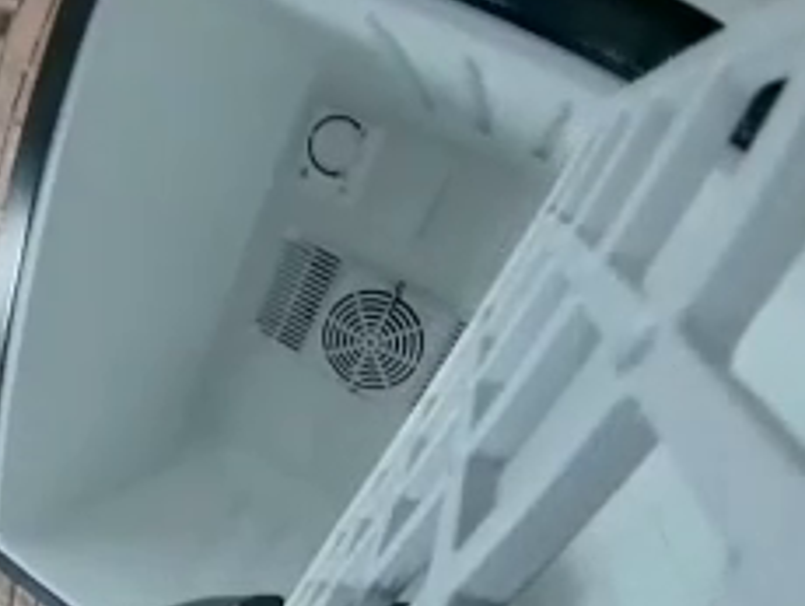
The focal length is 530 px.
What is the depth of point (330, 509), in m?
0.468
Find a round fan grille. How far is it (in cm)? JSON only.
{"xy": [372, 338], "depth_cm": 41.9}
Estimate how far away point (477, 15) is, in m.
0.156
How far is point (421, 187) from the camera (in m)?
0.378
